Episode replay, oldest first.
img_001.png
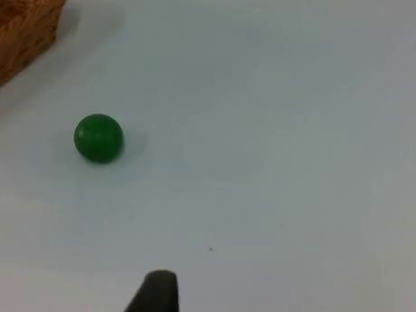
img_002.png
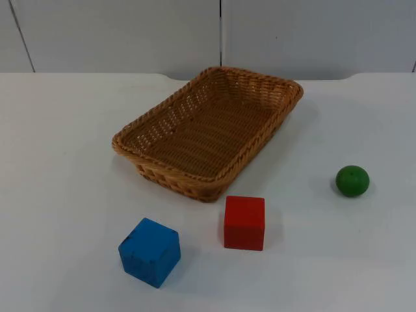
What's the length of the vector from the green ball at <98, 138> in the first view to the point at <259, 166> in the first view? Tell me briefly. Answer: 5.8 inches
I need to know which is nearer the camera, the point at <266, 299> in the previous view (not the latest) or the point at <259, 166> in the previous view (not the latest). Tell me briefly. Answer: I'd say the point at <266, 299> in the previous view (not the latest).
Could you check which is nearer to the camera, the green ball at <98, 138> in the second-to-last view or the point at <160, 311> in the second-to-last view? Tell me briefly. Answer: The point at <160, 311> in the second-to-last view is closer to the camera.
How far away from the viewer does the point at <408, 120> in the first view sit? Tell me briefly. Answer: 21.1 inches, roughly.
